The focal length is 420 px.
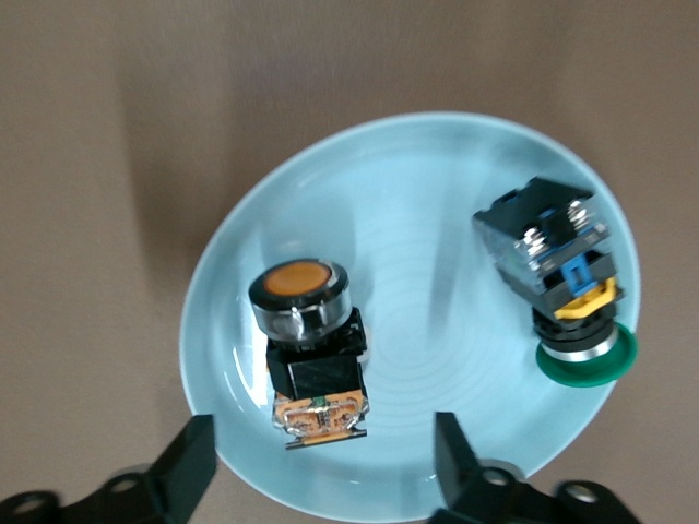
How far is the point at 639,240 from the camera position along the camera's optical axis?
7.26 inches

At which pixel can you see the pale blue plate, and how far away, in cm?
(437, 195), 16.3 cm

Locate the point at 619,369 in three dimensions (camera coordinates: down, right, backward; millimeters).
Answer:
(40, 103, -163)

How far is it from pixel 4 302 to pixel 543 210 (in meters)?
0.198

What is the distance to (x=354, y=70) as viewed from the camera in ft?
0.472

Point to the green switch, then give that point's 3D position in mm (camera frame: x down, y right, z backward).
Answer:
[560,285], at (6, 71, -145)

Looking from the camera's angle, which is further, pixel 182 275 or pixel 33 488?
pixel 33 488

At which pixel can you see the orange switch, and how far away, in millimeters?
(306, 349), 148 millimeters

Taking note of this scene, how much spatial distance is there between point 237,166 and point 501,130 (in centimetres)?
9.2

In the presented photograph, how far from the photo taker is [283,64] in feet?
0.460

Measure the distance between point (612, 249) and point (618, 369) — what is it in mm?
47

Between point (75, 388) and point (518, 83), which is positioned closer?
point (518, 83)

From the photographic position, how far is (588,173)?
0.147 meters

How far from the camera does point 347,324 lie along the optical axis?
156 mm

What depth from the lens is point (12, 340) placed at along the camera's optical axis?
163 mm

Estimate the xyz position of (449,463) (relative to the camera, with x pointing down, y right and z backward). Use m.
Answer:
(0.058, 0.029, -0.125)

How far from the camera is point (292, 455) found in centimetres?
19.8

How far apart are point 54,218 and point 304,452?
144mm

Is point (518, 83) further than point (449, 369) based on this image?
No

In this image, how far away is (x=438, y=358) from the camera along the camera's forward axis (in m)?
0.193
